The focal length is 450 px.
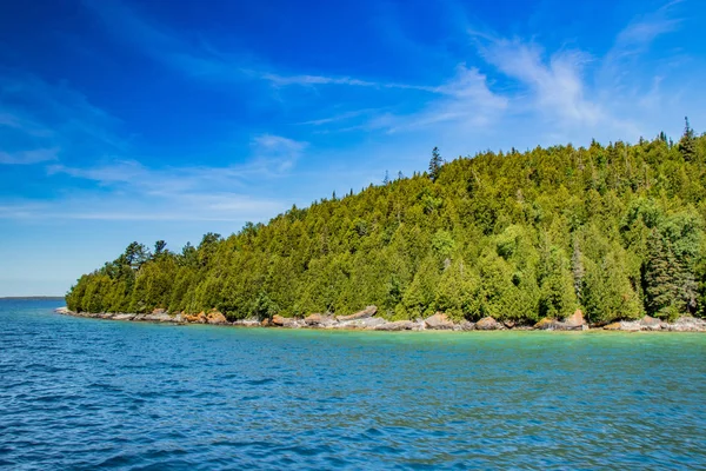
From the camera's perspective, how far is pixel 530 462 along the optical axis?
16734 millimetres

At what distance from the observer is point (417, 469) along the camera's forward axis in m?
16.0

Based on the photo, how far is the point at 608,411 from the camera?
81.7 feet

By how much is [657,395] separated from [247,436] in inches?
1025

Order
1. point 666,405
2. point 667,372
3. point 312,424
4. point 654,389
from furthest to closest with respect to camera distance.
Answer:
point 667,372 → point 654,389 → point 666,405 → point 312,424

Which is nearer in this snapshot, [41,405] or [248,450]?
[248,450]

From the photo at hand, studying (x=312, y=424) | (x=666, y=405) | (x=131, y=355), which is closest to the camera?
(x=312, y=424)

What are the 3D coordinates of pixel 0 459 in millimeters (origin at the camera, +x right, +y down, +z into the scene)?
(-13201, 8397, 16875)

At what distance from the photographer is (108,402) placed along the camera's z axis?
2728 centimetres

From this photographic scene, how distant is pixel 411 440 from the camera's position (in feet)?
63.7

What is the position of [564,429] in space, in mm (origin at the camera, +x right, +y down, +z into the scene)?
(9992, 9157, 21312)

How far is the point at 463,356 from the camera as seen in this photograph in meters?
52.2

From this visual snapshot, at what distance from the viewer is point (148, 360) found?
48.6 m

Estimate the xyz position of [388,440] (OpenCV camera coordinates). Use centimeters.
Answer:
(155, 885, 1941)

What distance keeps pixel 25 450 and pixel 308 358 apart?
34146mm

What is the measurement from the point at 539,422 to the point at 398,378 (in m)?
15.1

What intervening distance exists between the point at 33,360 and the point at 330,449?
4201cm

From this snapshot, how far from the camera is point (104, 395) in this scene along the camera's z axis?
29.4m

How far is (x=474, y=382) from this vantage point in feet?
112

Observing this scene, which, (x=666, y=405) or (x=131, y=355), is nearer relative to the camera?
(x=666, y=405)

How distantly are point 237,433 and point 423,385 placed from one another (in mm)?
16208

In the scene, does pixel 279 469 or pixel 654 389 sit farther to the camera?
pixel 654 389

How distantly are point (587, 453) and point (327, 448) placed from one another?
10.4 metres
